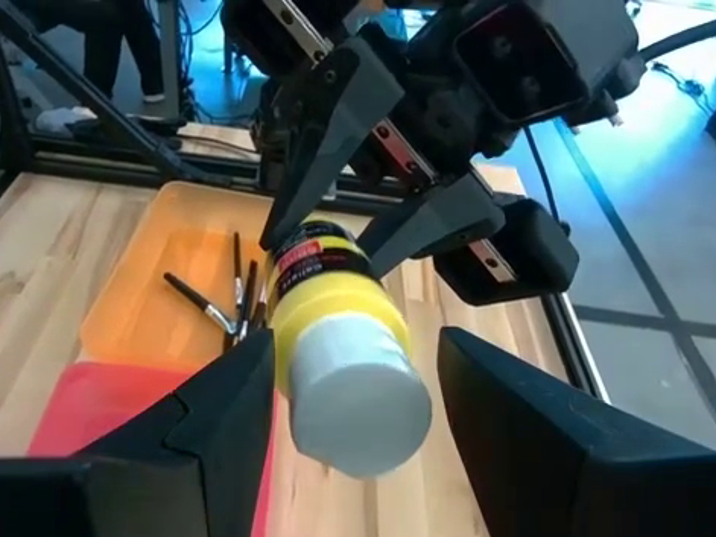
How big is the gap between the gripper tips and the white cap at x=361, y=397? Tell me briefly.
My estimate: 20 millimetres.
